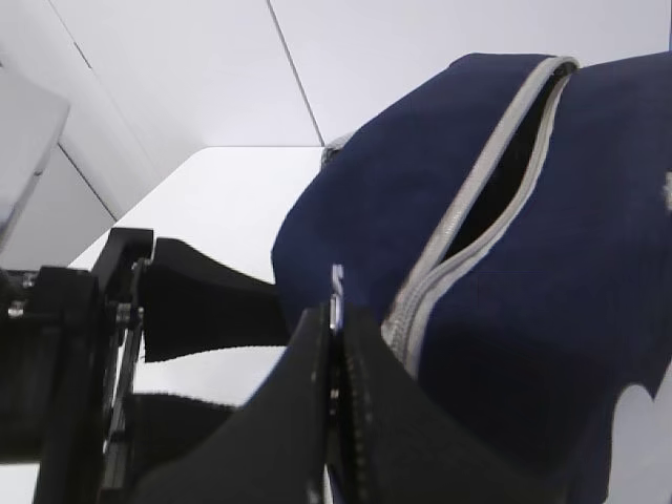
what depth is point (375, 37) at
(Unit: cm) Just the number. 58.1
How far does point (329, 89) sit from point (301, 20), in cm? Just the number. 9.0
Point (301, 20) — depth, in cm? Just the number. 61.1
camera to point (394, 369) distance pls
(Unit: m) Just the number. 0.089
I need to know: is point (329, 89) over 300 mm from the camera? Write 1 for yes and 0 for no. 1
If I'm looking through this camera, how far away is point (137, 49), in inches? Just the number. 30.5
